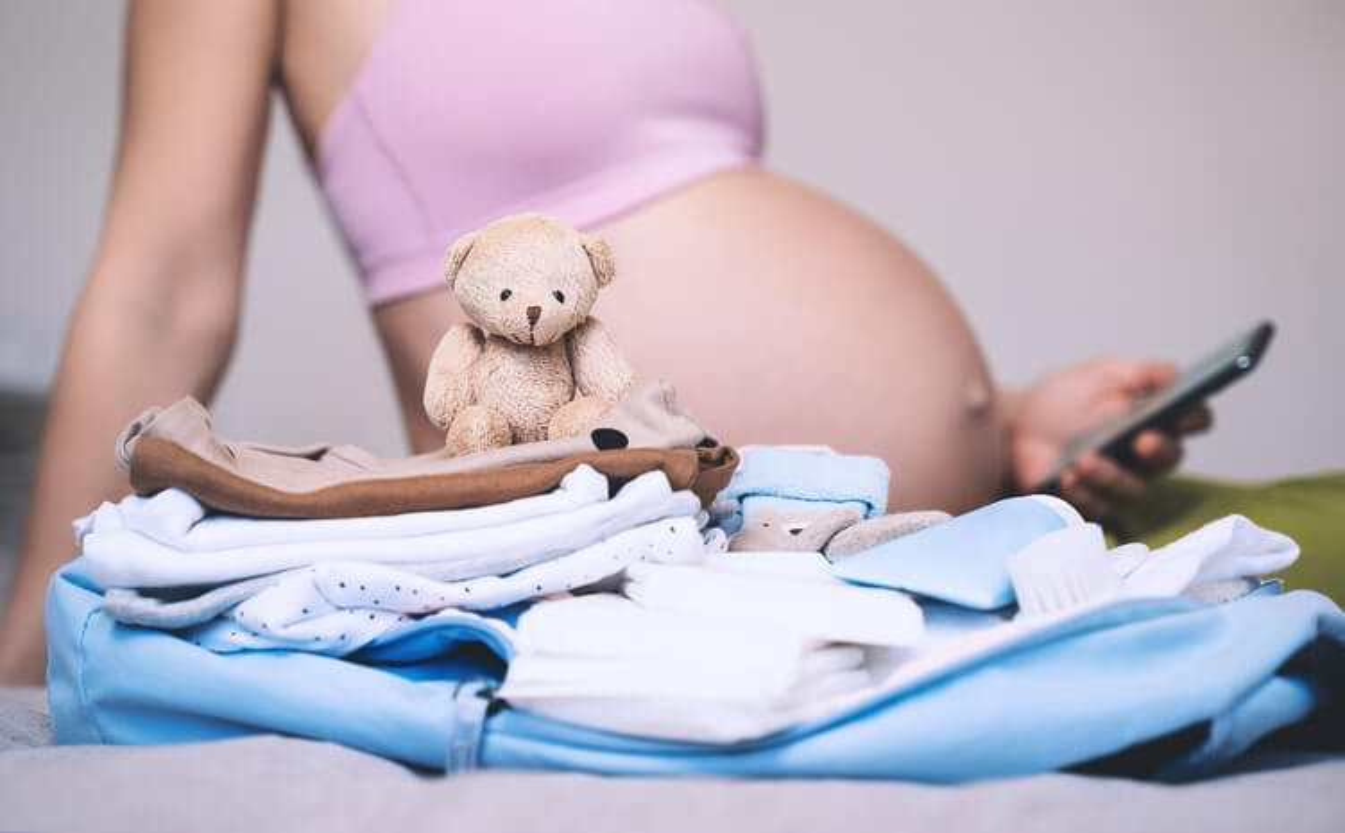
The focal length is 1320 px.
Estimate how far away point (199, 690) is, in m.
0.324
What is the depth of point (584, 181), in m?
0.623
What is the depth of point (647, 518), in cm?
34.9
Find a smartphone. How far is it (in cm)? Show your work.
Location: (1166, 402)
Endpoints: (1034, 489), (1274, 332)
Apparent size = √((1274 − 1034)² + (489 − 332)²) = 287 px
Actual size ≈ 14.0 cm
Depth = focal length × actual size / apparent size = 1320 × 14.0 / 287 = 64.4 cm
